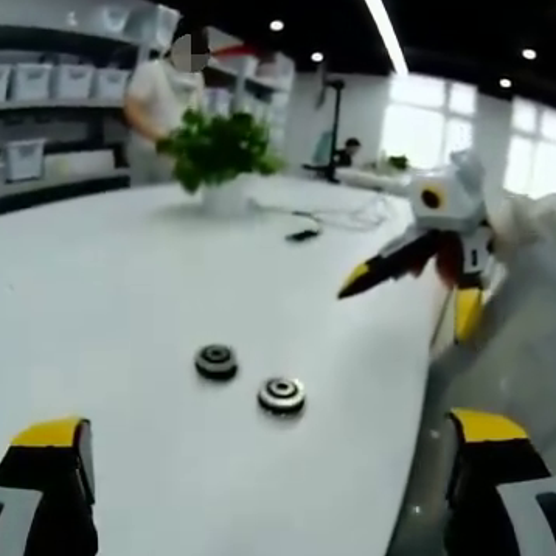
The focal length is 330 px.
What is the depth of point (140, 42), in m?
1.989
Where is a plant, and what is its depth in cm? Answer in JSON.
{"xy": [215, 148], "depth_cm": 83.9}
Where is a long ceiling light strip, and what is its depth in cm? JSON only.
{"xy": [373, 2], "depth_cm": 224.8}
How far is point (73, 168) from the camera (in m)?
2.153
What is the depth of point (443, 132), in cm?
425.6
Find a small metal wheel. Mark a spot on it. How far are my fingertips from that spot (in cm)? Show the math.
Where the fingertips would meet: pixel (272, 420), depth ≈ 11.6 cm
Small metal wheel: pixel (280, 396), depth ≈ 27.7 cm
Ahead = object depth - fingertip depth = 27.7 - 11.6 = 16.1 cm
Right of the fingertips ≈ 1.2 cm
Down from the fingertips ≈ 5.7 cm
Distance = √(ahead² + right² + down²) = √(16.1² + 1.2² + 5.7²) = 17.1 cm
